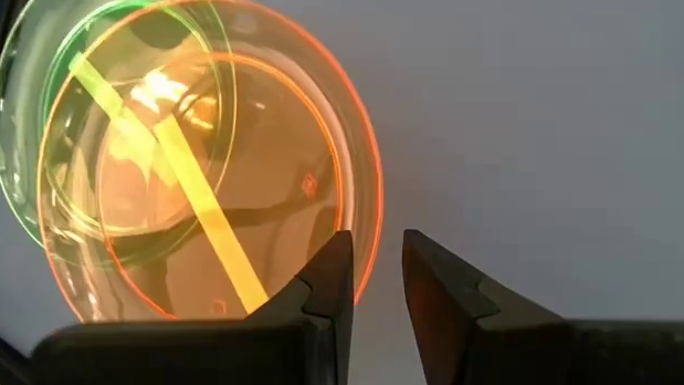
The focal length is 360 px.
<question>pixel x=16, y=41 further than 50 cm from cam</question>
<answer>Nope</answer>
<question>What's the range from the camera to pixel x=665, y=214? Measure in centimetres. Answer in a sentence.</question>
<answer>It's 12.0 cm away.</answer>
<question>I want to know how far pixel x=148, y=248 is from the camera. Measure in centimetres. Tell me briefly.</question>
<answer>16.8 cm.</answer>
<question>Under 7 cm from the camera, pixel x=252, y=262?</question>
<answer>Nope</answer>
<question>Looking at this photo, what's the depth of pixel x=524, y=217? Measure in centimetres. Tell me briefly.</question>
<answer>Estimated at 13.3 cm.</answer>
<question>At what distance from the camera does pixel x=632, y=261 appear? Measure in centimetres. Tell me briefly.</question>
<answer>Around 12.3 cm.</answer>
